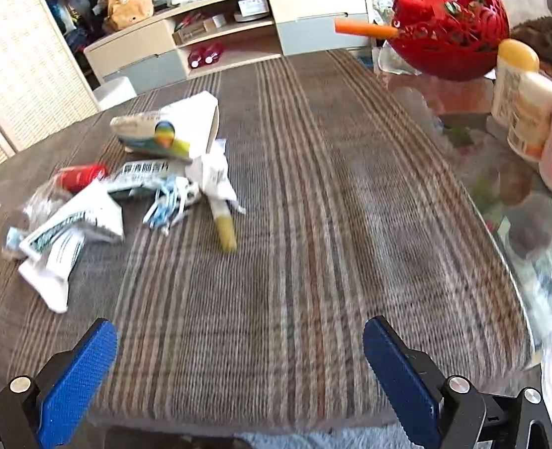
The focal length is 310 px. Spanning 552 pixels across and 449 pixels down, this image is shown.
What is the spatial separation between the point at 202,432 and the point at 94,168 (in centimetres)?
30.4

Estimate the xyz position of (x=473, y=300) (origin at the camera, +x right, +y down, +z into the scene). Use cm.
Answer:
(13.0, 4.7, 16.5)

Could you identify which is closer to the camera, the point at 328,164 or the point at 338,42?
the point at 328,164

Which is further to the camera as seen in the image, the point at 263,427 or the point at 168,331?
the point at 168,331

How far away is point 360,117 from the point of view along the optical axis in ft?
1.042

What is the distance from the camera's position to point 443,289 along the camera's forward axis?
175mm

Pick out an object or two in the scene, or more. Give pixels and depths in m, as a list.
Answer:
- TV cabinet (228, 24): 1.348 m
- small tube (226, 228): 0.231 m
- red can (79, 175): 0.314 m
- carton (168, 131): 0.274 m
- red basket (452, 29): 0.277 m

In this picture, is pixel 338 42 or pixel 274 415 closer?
pixel 274 415

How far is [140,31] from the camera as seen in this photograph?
3.927ft

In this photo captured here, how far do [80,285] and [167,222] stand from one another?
0.332ft

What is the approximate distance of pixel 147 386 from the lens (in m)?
0.166

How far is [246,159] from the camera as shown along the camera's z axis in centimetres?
30.1

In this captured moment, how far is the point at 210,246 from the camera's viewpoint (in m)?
0.235

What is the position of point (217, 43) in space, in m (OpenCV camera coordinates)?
(-0.292, -0.998, 1.453)

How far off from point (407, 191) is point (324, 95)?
0.628ft

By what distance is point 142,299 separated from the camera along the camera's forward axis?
8.34 inches

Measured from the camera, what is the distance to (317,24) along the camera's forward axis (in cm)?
123.4

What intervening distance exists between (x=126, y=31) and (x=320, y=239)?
156.8cm
